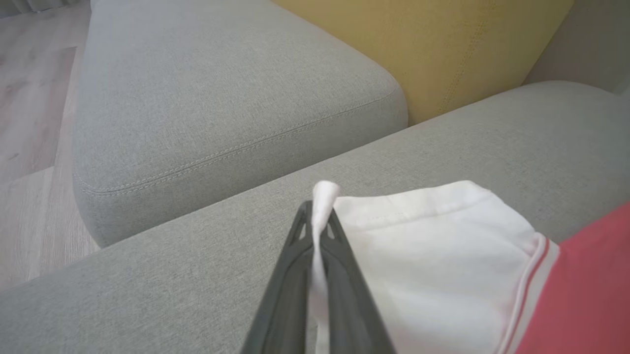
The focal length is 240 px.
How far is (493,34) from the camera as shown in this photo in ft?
1.205

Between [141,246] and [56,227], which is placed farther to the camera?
[56,227]

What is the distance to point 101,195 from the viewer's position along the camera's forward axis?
27.8 centimetres

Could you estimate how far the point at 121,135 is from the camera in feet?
1.001

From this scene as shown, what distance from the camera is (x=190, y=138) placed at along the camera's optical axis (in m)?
0.309

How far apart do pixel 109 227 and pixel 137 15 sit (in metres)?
0.592

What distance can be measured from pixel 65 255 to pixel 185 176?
1.808 ft

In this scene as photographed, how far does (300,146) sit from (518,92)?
37.0 cm

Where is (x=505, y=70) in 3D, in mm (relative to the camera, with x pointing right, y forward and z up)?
(363, 443, 225)

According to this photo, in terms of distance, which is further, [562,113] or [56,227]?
[56,227]

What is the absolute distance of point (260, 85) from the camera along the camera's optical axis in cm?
36.9

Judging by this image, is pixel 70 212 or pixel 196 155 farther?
pixel 70 212

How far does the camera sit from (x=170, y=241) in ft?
0.662

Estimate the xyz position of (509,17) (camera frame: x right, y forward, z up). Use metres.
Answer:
(0.297, 0.349, 0.261)

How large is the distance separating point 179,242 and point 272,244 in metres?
0.082

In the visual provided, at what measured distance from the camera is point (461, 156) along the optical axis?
253 millimetres

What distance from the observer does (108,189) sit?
0.912 ft

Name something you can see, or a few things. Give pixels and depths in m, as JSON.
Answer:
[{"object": "yellow back cushion", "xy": [442, 48], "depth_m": 0.409}]
